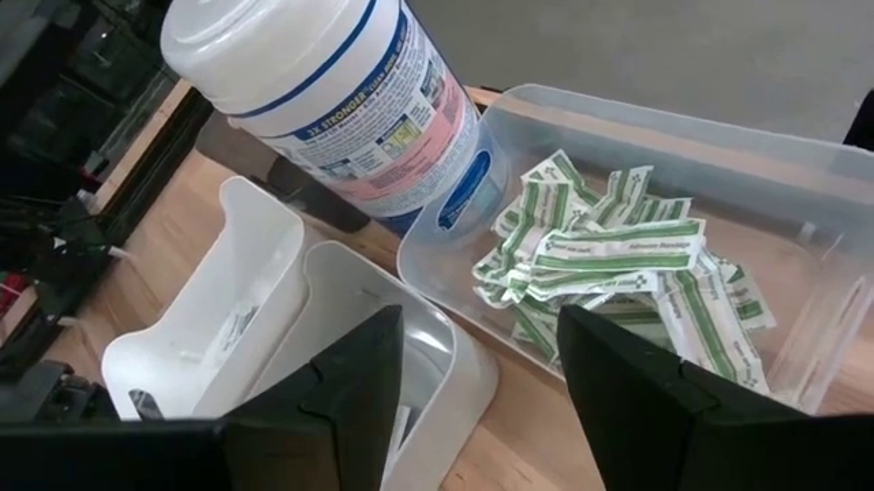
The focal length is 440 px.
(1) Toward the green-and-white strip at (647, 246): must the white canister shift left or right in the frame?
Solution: right
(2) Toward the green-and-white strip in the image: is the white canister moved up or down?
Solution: down
